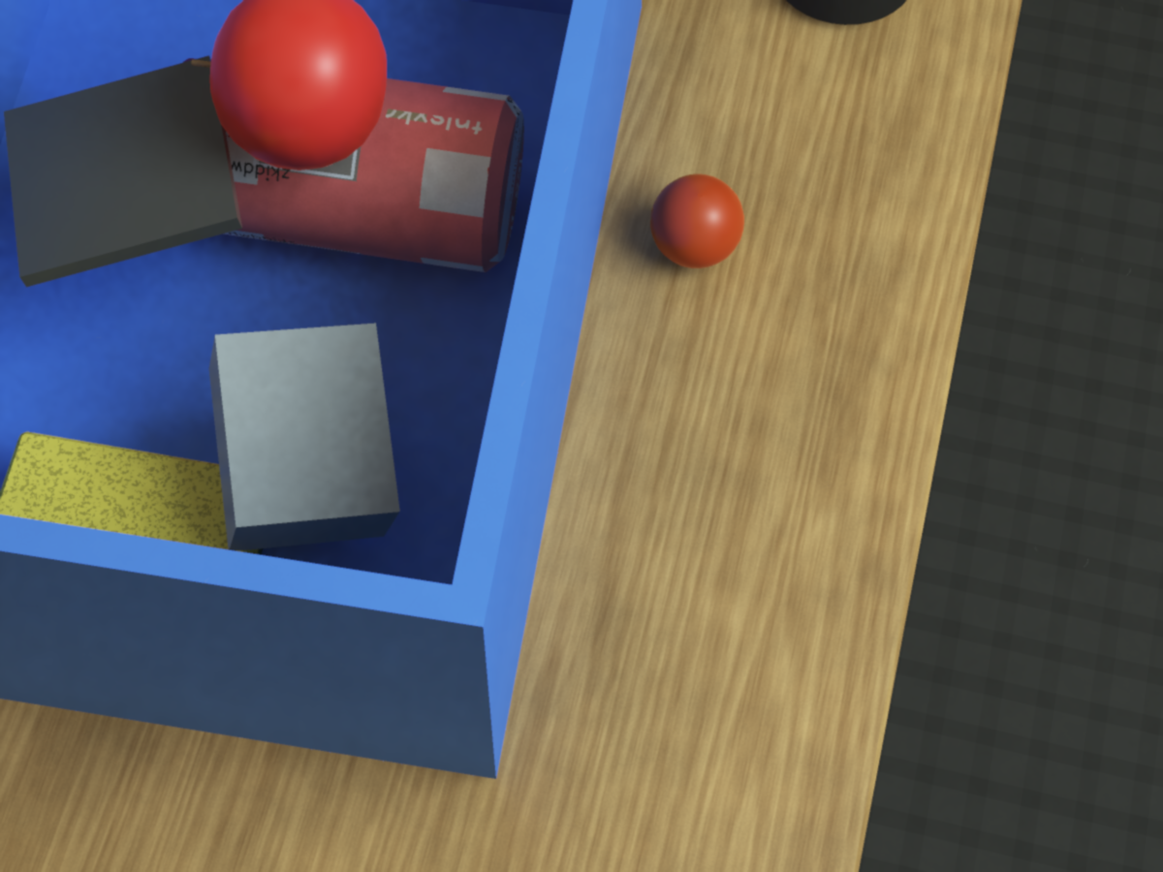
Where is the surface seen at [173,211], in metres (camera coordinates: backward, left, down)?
(-0.841, 0.168, -0.093)

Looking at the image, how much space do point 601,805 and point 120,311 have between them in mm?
315

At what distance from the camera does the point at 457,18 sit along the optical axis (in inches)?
39.41

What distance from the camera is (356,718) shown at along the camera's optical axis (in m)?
0.790

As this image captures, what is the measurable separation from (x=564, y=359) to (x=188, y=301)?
0.188 metres

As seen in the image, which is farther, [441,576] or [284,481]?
[441,576]

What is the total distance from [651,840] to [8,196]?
1.393ft

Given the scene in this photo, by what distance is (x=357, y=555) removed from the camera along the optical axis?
2.860 ft

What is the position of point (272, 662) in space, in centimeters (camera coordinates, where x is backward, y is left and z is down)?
(-74.7, 11.3, 8.3)

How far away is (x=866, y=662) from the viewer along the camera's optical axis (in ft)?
2.808

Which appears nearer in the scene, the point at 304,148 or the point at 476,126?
the point at 304,148

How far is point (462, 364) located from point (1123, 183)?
4.199 ft

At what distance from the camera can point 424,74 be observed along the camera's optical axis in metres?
0.986

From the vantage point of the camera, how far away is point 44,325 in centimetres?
92.1

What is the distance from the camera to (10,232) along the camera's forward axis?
94.3 centimetres

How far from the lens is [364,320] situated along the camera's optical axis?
3.031ft

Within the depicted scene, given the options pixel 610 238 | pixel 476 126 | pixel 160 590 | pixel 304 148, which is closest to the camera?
pixel 160 590
